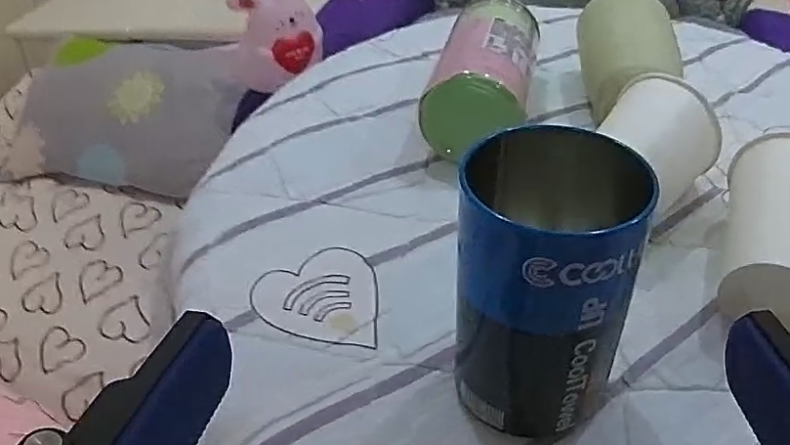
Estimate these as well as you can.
With respect to the blue-black can at pixel (555, 202), does the green cup at pixel (625, 26) appear down or up in the frame? Answer in JSON.
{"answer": "up"}
For the blue-black can at pixel (555, 202) to reach the green cup at pixel (625, 26), which depth direction relative to the camera is needed: farther or closer? Answer in JSON.
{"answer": "farther"}
Is the blue-black can at pixel (555, 202) narrow enough to grasp if the fingers open to 1 inch? Answer in JSON.
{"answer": false}
